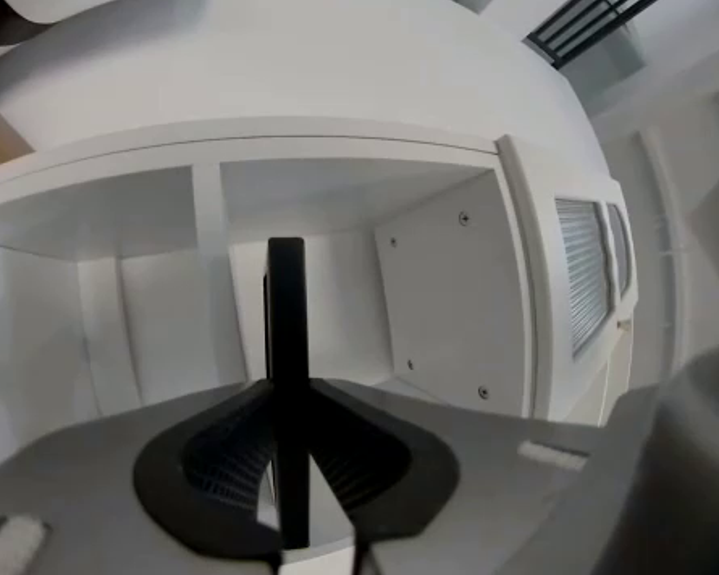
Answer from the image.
Operator: What distance is the spot at (97,320) from the camera at?
1. 441 mm
2. 215 mm
Robot: 2. 215 mm
Operator: What distance is the spot at (440,183) from the camera at?
1. 106 mm
2. 52 mm
3. 217 mm
Robot: 3. 217 mm
Operator: What distance is the spot at (296,49) from the camera at?
1. 362 mm
2. 115 mm
3. 204 mm
Robot: 1. 362 mm
Operator: What distance is the spot at (480,97) from the camera at?
1. 622 mm
2. 1127 mm
Robot: 1. 622 mm
Operator: What distance is the spot at (102,205) from the camera at?
1. 100 mm
2. 50 mm
3. 25 mm
Robot: 1. 100 mm
Operator: What distance is the spot at (199,304) from the camera at?
1. 174 mm
2. 843 mm
3. 498 mm
4. 294 mm
Robot: 4. 294 mm
